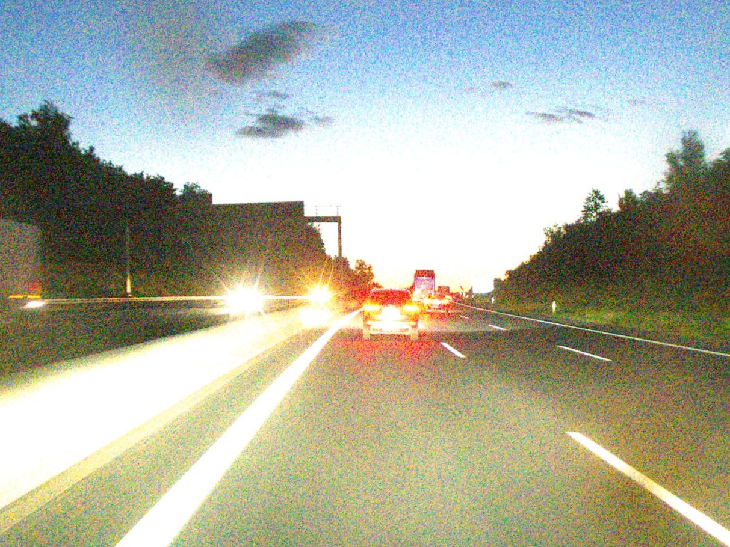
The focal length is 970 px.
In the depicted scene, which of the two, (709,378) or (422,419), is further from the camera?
(709,378)

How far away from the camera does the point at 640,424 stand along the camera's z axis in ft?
38.5

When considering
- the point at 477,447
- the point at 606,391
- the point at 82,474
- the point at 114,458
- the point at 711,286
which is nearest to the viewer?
the point at 82,474

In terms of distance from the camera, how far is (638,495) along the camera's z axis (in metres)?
7.60

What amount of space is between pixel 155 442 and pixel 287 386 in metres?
5.87

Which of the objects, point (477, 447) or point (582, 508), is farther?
point (477, 447)

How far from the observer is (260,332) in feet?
79.2

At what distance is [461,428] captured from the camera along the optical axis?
11.0m

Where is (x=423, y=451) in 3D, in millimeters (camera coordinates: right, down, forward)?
(574, 1662, 9488)

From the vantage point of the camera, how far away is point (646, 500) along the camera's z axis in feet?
24.2

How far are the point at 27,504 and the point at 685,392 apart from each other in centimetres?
1177

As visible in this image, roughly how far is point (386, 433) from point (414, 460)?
1.68 meters

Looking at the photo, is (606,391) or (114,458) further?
(606,391)

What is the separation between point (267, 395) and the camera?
1422 cm

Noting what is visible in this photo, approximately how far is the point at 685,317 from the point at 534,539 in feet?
133

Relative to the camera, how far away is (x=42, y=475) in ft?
24.3

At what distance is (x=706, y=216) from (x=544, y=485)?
62920 mm

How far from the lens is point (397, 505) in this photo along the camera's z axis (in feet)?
23.0

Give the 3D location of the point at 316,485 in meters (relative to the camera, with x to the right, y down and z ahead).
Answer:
(-0.40, 1.63, 7.84)

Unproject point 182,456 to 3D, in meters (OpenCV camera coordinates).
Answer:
(-1.70, 1.62, 9.06)

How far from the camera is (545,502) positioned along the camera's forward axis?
286 inches

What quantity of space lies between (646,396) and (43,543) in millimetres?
11336

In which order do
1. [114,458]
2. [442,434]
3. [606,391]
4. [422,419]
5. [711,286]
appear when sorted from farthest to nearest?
[711,286]
[606,391]
[422,419]
[442,434]
[114,458]
